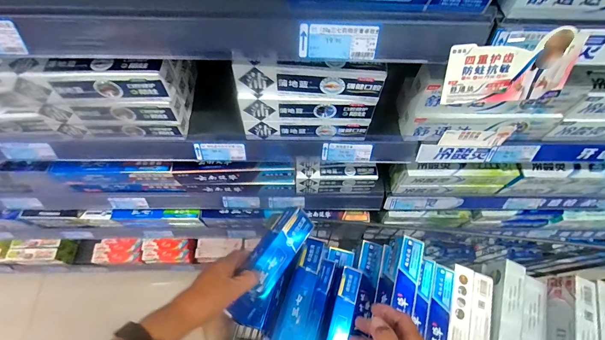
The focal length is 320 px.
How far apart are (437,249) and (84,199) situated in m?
1.052

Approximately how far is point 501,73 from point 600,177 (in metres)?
0.533

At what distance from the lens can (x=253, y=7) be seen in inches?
14.34

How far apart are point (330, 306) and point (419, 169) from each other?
327 millimetres

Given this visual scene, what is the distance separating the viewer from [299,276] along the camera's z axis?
0.594 meters

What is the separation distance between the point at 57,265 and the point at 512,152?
4.487 ft

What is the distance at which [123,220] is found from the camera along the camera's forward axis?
2.846 feet

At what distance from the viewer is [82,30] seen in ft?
1.084

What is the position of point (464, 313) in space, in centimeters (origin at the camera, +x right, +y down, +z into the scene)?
(30.2, 26.9, 60.1)

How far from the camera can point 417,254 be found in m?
0.594

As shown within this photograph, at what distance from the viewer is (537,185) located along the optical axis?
2.267 feet

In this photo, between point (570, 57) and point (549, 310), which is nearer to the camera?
point (570, 57)

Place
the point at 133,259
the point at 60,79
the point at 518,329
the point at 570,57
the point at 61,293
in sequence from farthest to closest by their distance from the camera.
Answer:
1. the point at 61,293
2. the point at 133,259
3. the point at 518,329
4. the point at 60,79
5. the point at 570,57

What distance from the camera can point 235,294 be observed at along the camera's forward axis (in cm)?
43.2

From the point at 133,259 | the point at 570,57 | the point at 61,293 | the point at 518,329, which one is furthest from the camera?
the point at 61,293

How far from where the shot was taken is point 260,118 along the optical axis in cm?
47.0

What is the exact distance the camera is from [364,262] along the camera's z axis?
691mm

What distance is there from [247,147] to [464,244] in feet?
2.850

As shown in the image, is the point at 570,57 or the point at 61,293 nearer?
the point at 570,57

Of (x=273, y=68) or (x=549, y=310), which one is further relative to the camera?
(x=549, y=310)

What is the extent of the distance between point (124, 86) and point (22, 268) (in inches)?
44.76

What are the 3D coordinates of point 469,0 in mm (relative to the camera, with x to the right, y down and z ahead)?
(165, -167, 317)

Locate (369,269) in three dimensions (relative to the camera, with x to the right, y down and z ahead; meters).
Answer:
(0.142, 0.211, 0.679)
